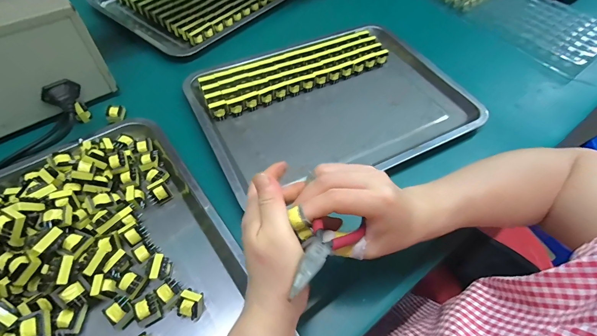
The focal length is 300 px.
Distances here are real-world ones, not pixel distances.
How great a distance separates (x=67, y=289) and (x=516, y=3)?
2.988 ft

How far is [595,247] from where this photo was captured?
21.6 centimetres

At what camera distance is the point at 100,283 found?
0.926ft

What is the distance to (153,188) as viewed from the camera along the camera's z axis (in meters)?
0.344

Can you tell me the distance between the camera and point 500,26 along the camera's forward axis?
599mm

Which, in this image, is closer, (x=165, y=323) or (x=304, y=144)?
(x=165, y=323)

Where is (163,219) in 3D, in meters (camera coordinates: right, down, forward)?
(-0.157, 0.060, 0.348)

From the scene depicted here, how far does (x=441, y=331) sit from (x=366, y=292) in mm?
121

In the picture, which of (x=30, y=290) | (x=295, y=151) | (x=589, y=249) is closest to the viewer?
(x=589, y=249)

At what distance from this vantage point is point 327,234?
0.807 feet

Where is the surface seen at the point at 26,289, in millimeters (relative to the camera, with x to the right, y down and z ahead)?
(-259, 115, 285)

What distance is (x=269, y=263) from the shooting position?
0.663 feet

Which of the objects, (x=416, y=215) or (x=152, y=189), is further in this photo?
(x=152, y=189)

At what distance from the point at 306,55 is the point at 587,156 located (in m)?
0.391

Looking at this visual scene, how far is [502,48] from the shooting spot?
58.3cm

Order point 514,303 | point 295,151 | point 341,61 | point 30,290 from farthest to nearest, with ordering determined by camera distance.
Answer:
point 341,61, point 295,151, point 30,290, point 514,303

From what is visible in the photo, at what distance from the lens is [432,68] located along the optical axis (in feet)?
1.667

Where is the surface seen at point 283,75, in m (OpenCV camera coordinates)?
(-0.024, -0.147, 0.476)

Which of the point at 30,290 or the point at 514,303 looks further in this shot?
the point at 30,290

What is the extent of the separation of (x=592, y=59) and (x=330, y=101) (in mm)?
489

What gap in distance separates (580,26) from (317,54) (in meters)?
0.538

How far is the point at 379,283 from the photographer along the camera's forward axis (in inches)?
14.36

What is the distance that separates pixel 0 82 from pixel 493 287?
647 mm
